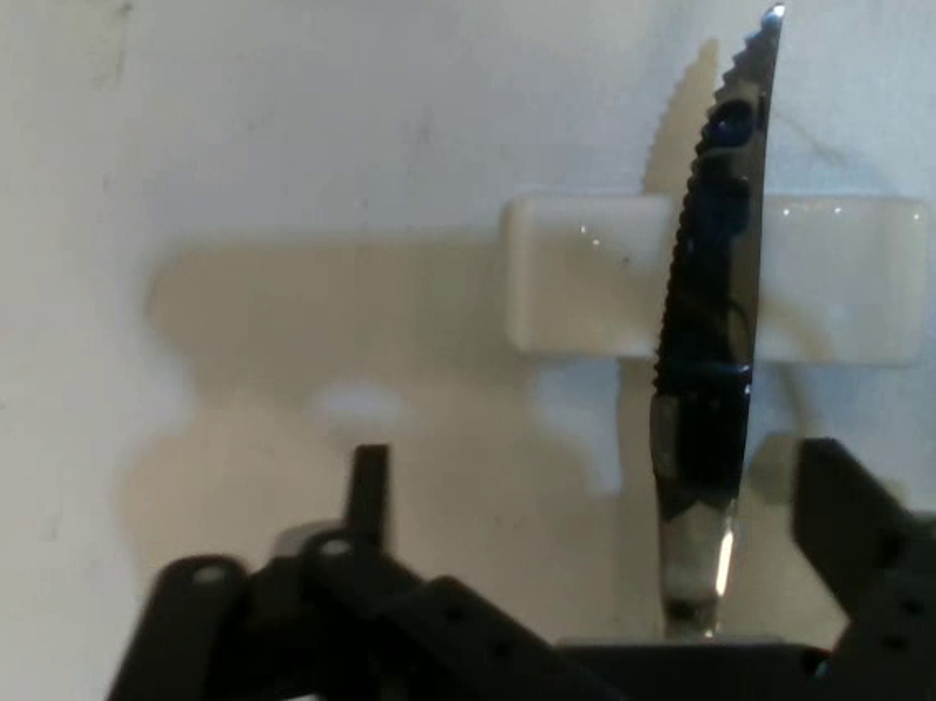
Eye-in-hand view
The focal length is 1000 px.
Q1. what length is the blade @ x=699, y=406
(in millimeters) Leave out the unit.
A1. 112

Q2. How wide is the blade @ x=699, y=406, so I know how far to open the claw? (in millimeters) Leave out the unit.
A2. 16

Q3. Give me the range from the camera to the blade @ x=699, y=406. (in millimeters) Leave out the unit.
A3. 188

